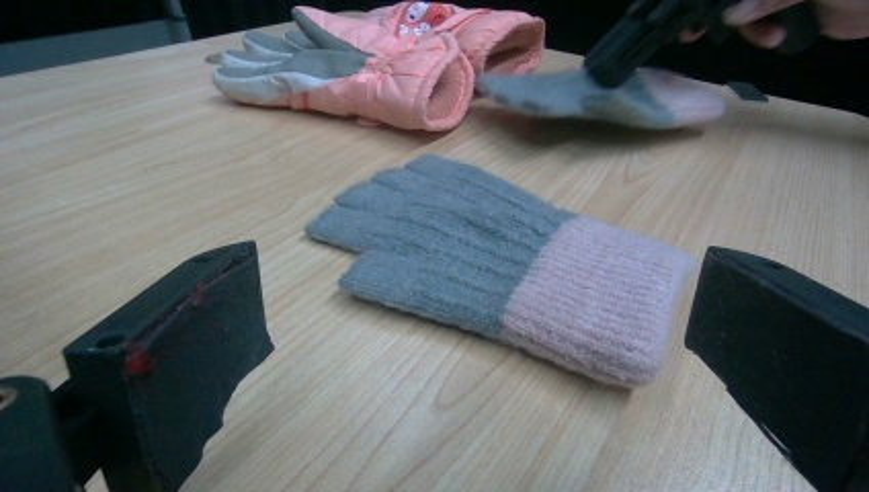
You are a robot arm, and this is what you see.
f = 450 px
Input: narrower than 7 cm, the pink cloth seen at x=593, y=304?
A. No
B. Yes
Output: B
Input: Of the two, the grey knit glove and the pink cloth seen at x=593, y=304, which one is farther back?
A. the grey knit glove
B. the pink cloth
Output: A
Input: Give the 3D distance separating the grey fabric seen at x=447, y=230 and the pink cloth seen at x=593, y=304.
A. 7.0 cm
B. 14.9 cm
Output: A
